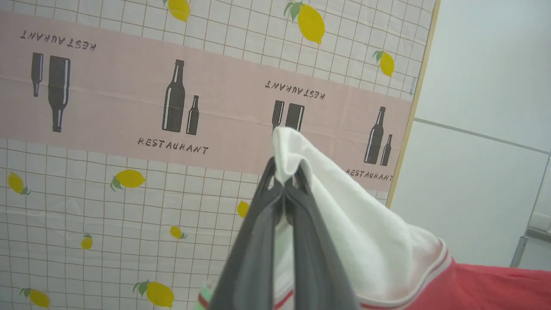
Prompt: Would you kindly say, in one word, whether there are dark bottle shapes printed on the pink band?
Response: Yes

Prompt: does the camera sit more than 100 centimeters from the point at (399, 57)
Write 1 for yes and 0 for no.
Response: 0

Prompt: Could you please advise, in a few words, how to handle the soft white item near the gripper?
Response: Pinch a fold and lift gently.

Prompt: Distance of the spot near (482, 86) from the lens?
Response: 73.4 centimeters

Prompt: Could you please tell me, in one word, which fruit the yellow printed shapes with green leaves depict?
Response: Lemons

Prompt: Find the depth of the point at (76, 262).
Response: 58.6 centimeters

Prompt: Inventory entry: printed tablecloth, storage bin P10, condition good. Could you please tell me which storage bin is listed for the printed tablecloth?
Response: The printed tablecloth is listed in storage bin P10.

